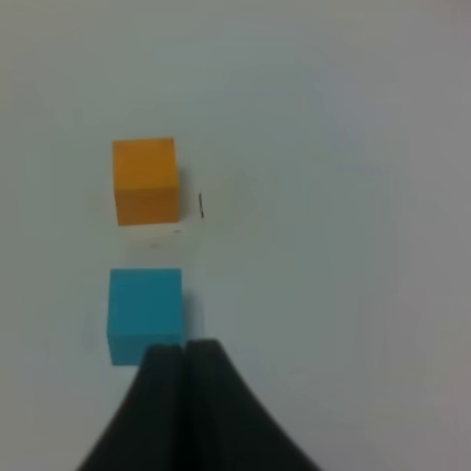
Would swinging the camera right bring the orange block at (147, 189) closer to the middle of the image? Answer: No
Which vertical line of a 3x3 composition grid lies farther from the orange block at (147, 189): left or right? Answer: Right
